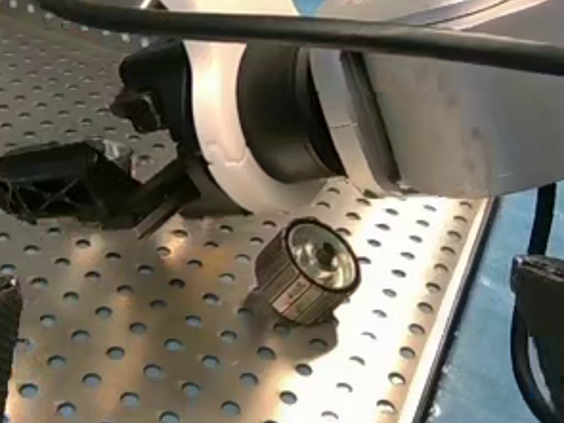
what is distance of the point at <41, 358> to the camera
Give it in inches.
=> 9.5 in, roughly.
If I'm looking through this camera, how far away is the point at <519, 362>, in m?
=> Maybe 0.274 m.
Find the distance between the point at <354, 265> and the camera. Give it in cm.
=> 29.2 cm or so.
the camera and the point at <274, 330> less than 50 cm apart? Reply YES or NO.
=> YES
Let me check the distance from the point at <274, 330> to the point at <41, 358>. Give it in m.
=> Roughly 0.082 m in a straight line.
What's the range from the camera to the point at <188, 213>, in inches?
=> About 10.8 in.
